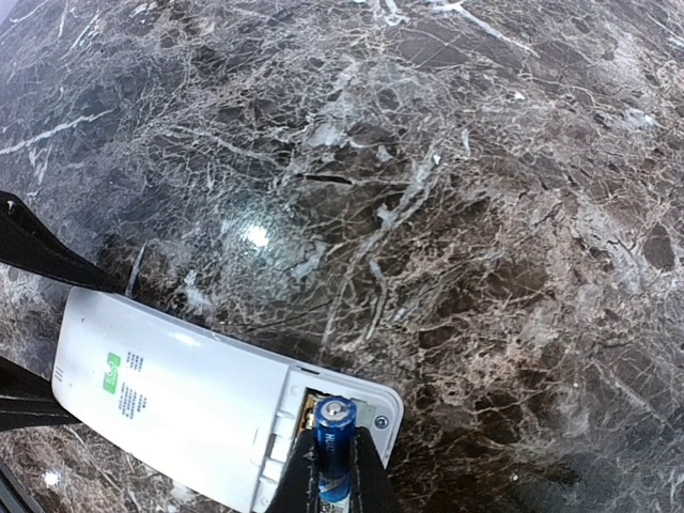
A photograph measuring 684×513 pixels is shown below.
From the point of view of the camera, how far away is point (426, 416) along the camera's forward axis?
10.6 centimetres

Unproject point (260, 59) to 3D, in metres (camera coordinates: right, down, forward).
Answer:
(-0.034, -0.093, 0.154)

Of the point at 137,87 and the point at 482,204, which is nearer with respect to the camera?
the point at 482,204

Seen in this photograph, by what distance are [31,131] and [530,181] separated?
31.9 centimetres

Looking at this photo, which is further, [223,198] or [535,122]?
[223,198]

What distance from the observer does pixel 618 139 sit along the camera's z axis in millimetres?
107

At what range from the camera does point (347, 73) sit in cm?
14.0

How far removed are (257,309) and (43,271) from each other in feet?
0.273

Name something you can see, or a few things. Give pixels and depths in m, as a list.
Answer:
- blue battery (333,433): 0.080 m

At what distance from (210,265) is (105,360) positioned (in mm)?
56

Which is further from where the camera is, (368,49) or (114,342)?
(368,49)

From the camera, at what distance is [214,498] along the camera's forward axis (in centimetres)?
9.9

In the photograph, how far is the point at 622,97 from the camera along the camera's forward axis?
4.30 inches

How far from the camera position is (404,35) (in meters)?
0.138

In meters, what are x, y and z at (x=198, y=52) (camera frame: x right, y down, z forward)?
(-0.072, -0.110, 0.167)

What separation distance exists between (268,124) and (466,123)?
0.079m

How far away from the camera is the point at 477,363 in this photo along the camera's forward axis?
106 millimetres

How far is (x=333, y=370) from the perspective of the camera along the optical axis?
116 millimetres
